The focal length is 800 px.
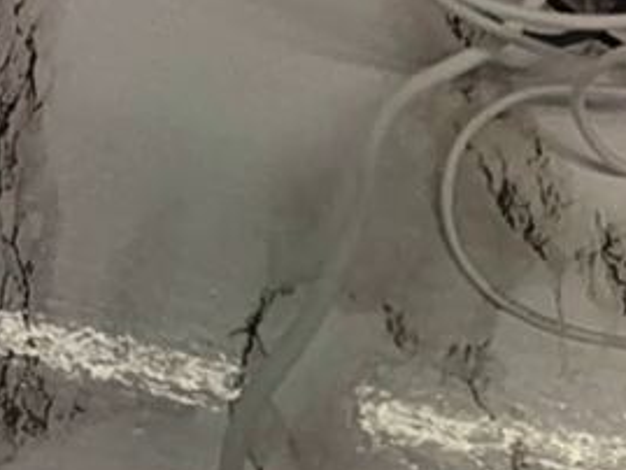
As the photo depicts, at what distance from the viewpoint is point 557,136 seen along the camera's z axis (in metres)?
0.13

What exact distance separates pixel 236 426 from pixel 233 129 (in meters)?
0.05

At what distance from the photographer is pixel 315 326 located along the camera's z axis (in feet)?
0.40

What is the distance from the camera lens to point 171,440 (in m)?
0.12

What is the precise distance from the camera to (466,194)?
0.407ft

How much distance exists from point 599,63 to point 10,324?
0.10m

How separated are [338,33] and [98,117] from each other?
4.1 centimetres

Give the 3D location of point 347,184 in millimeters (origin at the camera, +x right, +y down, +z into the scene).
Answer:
(5, -8, 124)

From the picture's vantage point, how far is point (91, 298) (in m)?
0.12

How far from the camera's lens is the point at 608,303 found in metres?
0.12

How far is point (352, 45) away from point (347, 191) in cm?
2.4

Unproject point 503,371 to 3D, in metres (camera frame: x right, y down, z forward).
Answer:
(0.029, 0.021, 0.120)

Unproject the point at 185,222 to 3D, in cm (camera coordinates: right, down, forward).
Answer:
(-2.0, -0.2, 12.3)

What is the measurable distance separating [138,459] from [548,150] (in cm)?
8.1

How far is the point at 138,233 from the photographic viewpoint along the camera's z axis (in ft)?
0.40

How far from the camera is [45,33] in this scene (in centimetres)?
12.7

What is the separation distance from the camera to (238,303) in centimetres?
12.1

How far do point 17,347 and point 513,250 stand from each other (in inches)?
3.12
